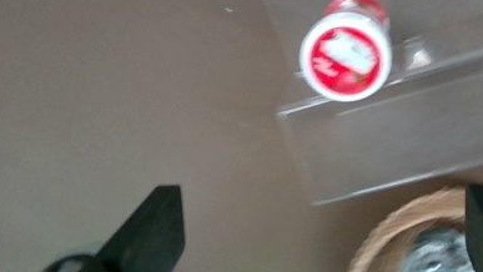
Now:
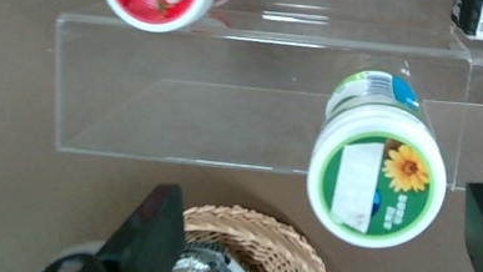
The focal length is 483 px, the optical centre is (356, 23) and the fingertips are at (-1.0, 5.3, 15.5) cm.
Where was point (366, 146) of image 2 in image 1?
out of view
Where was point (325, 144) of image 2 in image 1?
out of view
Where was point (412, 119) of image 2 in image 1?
out of view
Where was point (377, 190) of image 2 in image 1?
out of view
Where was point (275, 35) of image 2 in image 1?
[445, 62]
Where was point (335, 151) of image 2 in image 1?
out of view
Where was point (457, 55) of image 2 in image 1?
out of view
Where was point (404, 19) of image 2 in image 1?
out of view
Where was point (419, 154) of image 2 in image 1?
out of view
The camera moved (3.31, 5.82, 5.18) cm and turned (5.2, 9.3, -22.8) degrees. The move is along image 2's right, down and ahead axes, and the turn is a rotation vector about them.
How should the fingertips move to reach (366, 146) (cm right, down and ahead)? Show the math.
In image 1: out of view, so can't triangulate
Depth by eye ≈ 18.3 cm
Right of the camera = (x − centre x) × depth / focal length = (366 − 356) × 18.3 / 483 = 0.4 cm
Down from the camera = (y − centre y) × depth / focal length = (146 − 23) × 18.3 / 483 = 4.7 cm
From the fingertips = (right, down, depth) − fingertips = (0.4, 4.7, 18.3) − (-1.0, 5.3, 15.5) = (1.4, -0.6, 2.8) cm
Between the fingers? no
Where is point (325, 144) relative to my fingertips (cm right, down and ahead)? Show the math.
In image 1: out of view, so can't triangulate
Depth by eye ≈ 18.6 cm
Right of the camera = (x − centre x) × depth / focal length = (325 − 356) × 18.6 / 483 = -1.2 cm
Down from the camera = (y − centre y) × depth / focal length = (144 − 23) × 18.6 / 483 = 4.7 cm
From the fingertips = (right, down, depth) − fingertips = (-1.2, 4.7, 18.6) − (-1.0, 5.3, 15.5) = (-0.2, -0.6, 3.1) cm
Between the fingers? no
